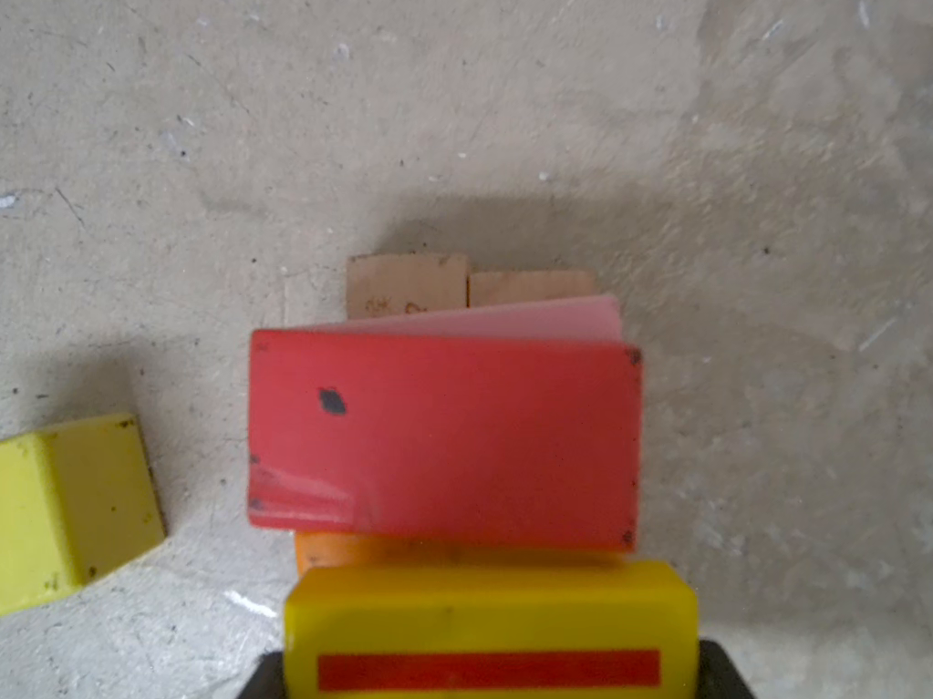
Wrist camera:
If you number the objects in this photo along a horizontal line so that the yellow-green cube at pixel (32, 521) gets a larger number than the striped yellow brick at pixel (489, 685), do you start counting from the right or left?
right
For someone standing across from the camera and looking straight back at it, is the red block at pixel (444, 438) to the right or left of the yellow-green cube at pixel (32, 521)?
left
